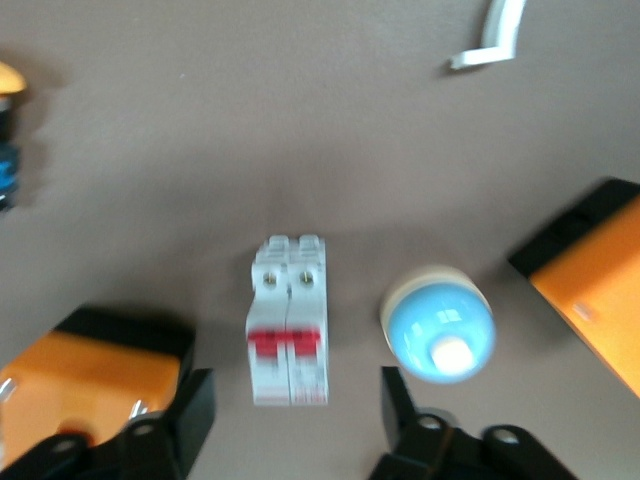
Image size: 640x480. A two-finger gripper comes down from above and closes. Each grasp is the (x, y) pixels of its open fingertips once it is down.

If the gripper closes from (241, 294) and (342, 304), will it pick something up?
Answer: Yes

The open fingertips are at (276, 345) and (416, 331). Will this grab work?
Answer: No

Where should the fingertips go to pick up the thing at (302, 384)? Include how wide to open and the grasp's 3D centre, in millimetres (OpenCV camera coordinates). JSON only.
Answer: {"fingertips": [[237, 317], [348, 316]], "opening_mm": 58, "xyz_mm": [-15, 39, 200]}

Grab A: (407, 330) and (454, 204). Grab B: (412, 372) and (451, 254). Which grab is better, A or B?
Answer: B

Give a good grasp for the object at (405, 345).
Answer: [[403, 374], [477, 257]]

